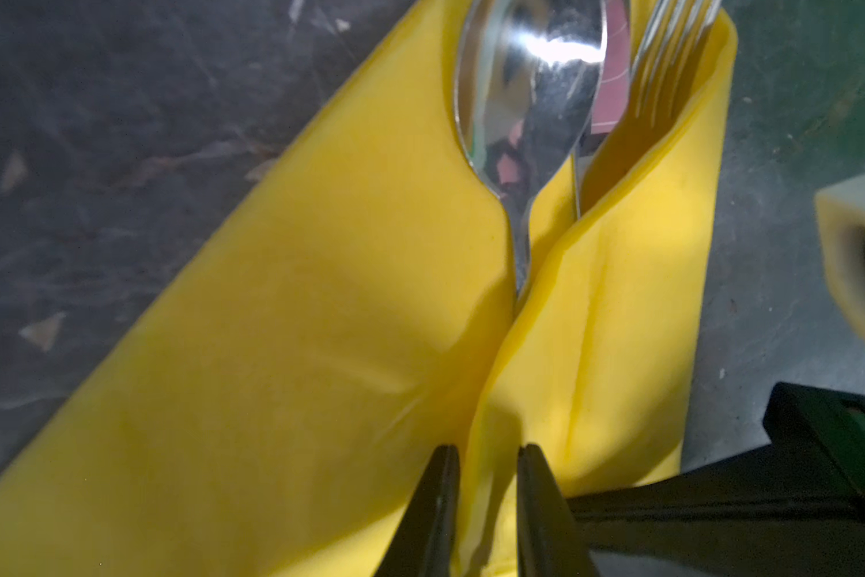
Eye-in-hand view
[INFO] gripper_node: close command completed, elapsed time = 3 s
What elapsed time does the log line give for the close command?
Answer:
3 s
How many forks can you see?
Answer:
You can see one fork.
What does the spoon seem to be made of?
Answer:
The spoon seems to be made of shiny metal.
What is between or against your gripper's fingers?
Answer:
A fold of the yellow sheet is at your gripper's fingertips.
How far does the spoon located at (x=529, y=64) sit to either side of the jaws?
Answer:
Right 1.0 cm.
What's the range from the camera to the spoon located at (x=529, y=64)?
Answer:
7.8 cm.
